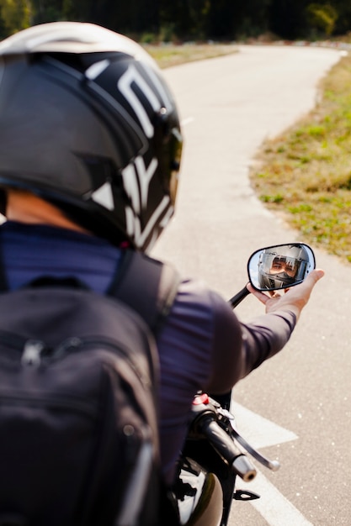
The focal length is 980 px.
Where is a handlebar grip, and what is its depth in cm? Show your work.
Pixel: (226, 447)
Edge pixels: (200, 416), (252, 479)
Span in pixels = √((252 - 200)² + (479 - 416)²) = 82 px
Real span ≈ 15.0 cm
Distance from the camera = focal length × real span / span in pixels = 980 × 15.0 / 82 = 179.3 cm
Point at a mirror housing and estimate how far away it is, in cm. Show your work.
Pixel: (280, 265)
Edge pixels: (248, 276), (314, 255)
Span in pixels = √((314 - 248)² + (276 - 255)²) = 69 px
Real span ≈ 13.8 cm
Distance from the camera = focal length × real span / span in pixels = 980 × 13.8 / 69 = 196.0 cm
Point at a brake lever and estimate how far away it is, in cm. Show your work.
Pixel: (246, 444)
Edge pixels: (216, 408), (273, 470)
Span in pixels = √((273 - 216)² + (470 - 408)²) = 84 px
Real span ≈ 15.2 cm
Distance from the camera = focal length × real span / span in pixels = 980 × 15.2 / 84 = 177.3 cm
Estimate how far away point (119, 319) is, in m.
1.392
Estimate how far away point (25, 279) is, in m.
1.458
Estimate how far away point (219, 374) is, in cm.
153.8
